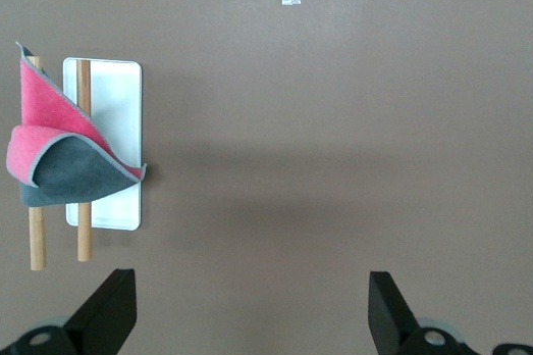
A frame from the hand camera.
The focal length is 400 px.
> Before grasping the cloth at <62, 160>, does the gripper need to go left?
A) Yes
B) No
A) Yes
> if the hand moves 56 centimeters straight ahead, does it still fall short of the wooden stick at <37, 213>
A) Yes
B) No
B) No
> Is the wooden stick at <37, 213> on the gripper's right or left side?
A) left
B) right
A) left
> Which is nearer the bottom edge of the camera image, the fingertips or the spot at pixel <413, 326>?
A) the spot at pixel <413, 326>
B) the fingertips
A) the spot at pixel <413, 326>
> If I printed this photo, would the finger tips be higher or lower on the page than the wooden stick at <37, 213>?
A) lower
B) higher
A) lower
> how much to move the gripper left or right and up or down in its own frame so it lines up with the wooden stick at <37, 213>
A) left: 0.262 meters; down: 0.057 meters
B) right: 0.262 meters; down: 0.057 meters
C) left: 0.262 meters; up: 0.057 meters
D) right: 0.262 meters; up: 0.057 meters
A) left: 0.262 meters; down: 0.057 meters
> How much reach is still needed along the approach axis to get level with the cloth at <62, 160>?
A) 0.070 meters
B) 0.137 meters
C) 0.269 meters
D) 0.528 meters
C) 0.269 meters
